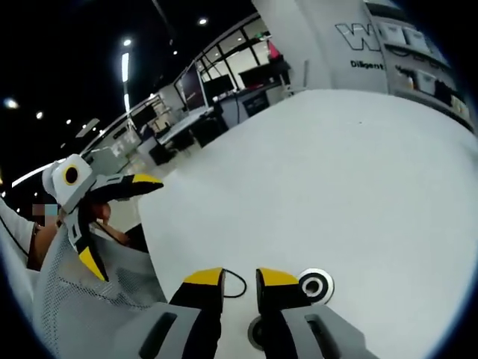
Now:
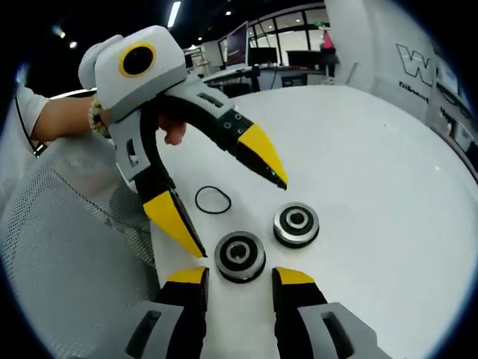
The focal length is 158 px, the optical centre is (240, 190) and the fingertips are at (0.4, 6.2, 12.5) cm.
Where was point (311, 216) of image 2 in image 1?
[325, 279]
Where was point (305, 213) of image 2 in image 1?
[319, 279]
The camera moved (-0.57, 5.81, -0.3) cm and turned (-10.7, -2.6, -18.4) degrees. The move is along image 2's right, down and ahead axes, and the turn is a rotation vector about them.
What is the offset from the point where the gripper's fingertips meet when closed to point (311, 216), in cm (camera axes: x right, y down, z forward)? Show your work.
In image 1: (325, 279)
Lens distortion: too large to triangulate
Depth ≈ 13.1 cm
Right of the camera ≈ 6.4 cm
Down from the camera ≈ 2.4 cm
Offset = (right, down, depth) - fingertips = (6.4, 2.4, 13.1) - (0.4, 6.2, 12.5) = (6.0, -3.8, 0.6) cm
Would the fingertips close on that exact spot? no
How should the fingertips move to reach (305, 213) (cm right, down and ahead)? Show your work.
In image 1: (319, 279)
Lens distortion: too large to triangulate
Depth ≈ 13.3 cm
Right of the camera ≈ 5.8 cm
Down from the camera ≈ 2.1 cm
Offset = (right, down, depth) - fingertips = (5.8, 2.1, 13.3) - (0.4, 6.2, 12.5) = (5.4, -4.1, 0.8) cm
Would the fingertips close on that exact spot? no
